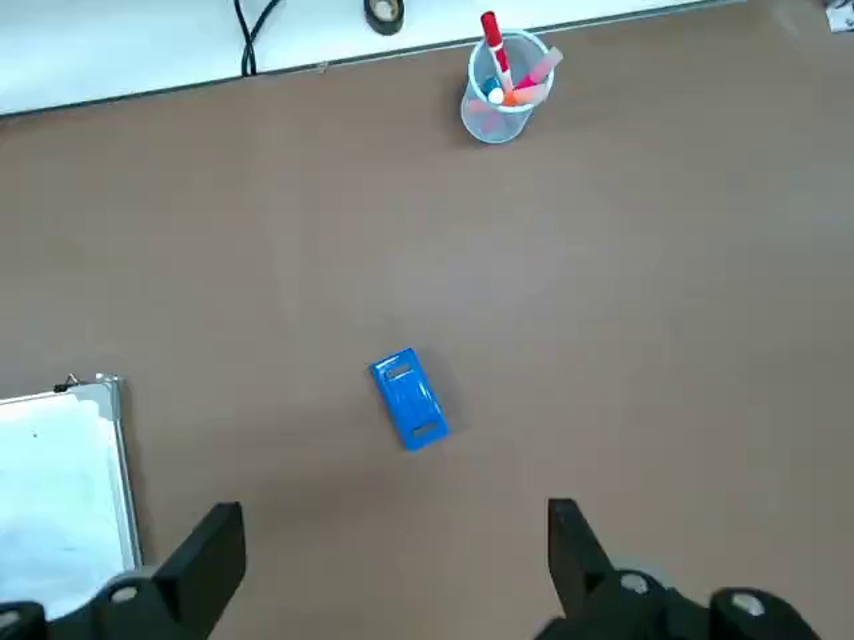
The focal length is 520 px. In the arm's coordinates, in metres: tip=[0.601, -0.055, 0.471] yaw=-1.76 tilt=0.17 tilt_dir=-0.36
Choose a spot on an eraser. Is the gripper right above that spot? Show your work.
Eraser: at (407, 399)
Going straight down, the gripper lands at: (412, 389)
Gap right in the image ≈ -0.005 m
Gap up in the image ≈ -0.011 m
Image right, in the arm's axes = (cos(yaw), sin(yaw)) = (cos(-1.76), sin(-1.76)) = (-0.188, -0.982)
Image up, in the arm's axes = (-sin(yaw), cos(yaw)) = (0.982, -0.188)
Move = gap right × image right + gap up × image up = -0.005 × (-0.188, -0.982) + (-0.011) × (0.982, -0.188) = (-0.010, 0.007) m
New position = tip + move = (0.601, -0.055) + (-0.010, 0.007) = (0.591, -0.048) m
Distance to move = √((-0.010)² + 0.007²) = 0.012 m
Lined up (within 0.02 m)? 0.012 < 0.02, so yes
